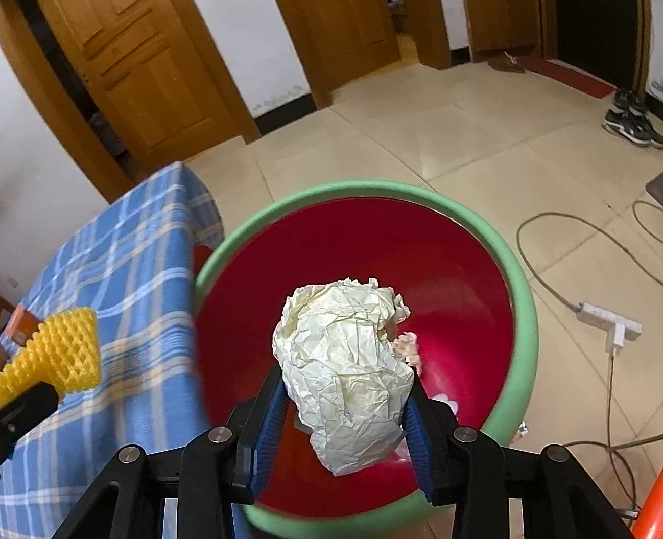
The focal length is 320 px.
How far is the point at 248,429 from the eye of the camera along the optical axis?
77mm

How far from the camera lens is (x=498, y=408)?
0.349ft

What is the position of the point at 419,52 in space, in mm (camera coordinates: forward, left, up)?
(1854, -614, 1600)

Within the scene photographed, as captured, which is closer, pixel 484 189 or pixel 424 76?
pixel 484 189

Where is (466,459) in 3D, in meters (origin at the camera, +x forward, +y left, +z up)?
(0.063, -0.034, -0.047)

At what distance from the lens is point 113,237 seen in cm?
31.1

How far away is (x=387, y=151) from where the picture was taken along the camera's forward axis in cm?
121.5

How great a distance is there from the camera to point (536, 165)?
0.942 m

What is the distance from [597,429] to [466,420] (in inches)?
18.40

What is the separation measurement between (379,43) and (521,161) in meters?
1.528

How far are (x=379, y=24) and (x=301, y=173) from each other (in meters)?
1.482

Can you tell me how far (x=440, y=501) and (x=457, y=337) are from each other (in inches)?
10.70

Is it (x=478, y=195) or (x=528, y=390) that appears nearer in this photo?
(x=528, y=390)

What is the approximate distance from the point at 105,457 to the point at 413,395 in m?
0.200

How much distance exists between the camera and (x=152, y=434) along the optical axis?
14.3 cm

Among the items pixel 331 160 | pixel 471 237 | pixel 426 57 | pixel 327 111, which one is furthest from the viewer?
pixel 426 57

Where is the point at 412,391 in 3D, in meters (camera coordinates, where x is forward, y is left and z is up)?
(0.093, -0.026, -0.039)

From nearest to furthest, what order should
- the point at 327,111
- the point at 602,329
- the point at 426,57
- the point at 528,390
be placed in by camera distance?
1. the point at 528,390
2. the point at 602,329
3. the point at 327,111
4. the point at 426,57

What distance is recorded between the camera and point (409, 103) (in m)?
1.451

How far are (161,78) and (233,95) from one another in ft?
1.707

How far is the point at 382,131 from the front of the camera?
1.330 meters

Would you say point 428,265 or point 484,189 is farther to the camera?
point 484,189

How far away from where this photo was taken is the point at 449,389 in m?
0.336
